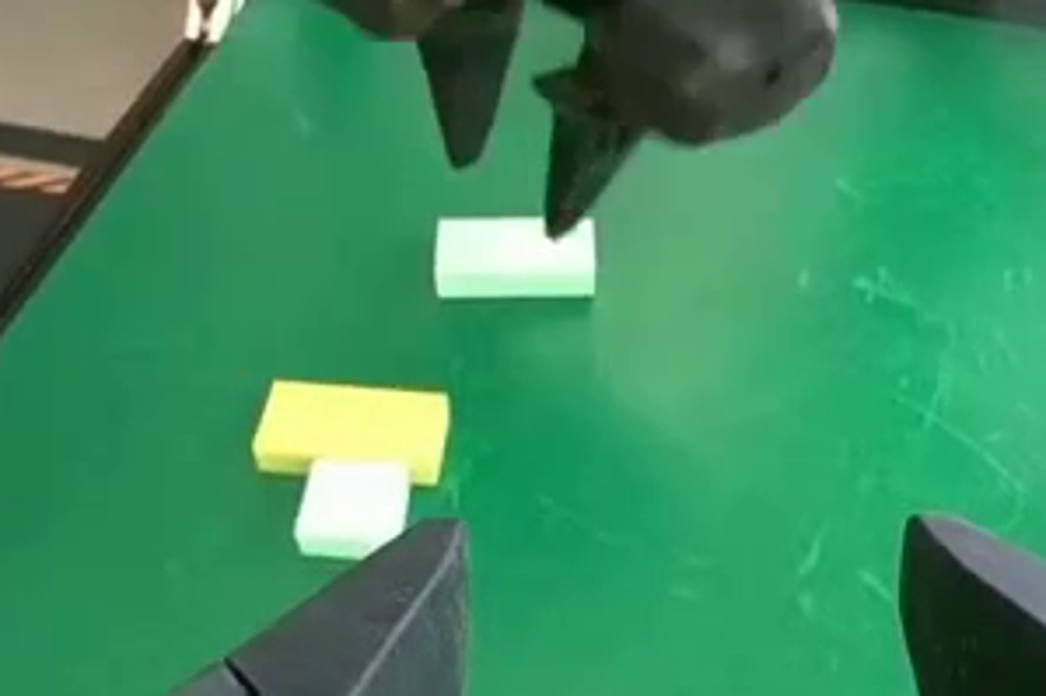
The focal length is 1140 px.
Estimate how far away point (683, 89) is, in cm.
29.7
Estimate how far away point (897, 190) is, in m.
0.483
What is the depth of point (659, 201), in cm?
47.5
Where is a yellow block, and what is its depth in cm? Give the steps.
Position in the image: (358, 424)
Endpoints: (261, 425), (446, 439)
Size in the image = sqrt((446 - 261)^2 + (439 - 425)^2) = 186 px
Actual size ≈ 6.3 cm
Depth = focal length * actual size / size in the image = 1140 * 6.3 / 186 = 38.6 cm
